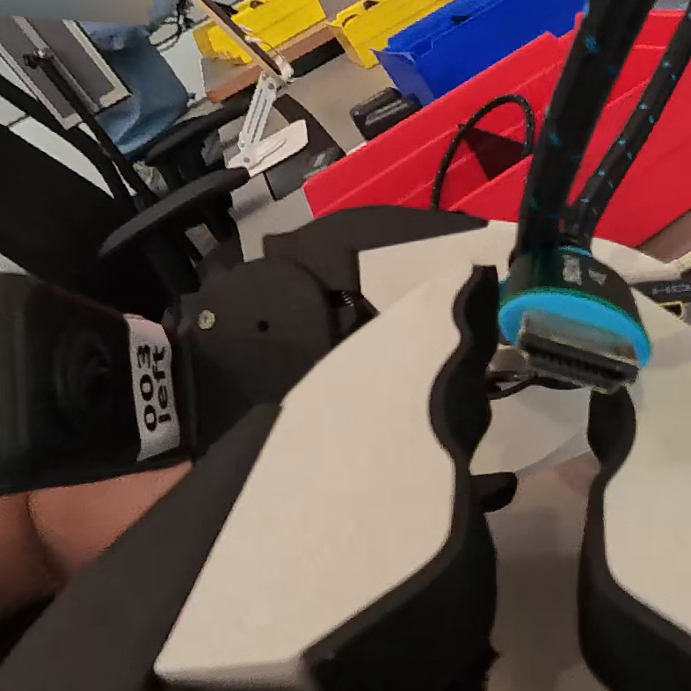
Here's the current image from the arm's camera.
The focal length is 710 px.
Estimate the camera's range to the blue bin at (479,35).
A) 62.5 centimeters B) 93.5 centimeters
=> B
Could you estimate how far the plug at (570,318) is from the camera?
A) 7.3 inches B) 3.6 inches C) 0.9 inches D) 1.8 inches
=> B
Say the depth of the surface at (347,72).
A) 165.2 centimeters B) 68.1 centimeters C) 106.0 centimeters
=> A
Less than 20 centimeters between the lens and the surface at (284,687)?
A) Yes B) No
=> A
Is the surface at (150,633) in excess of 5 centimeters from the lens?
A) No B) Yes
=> B
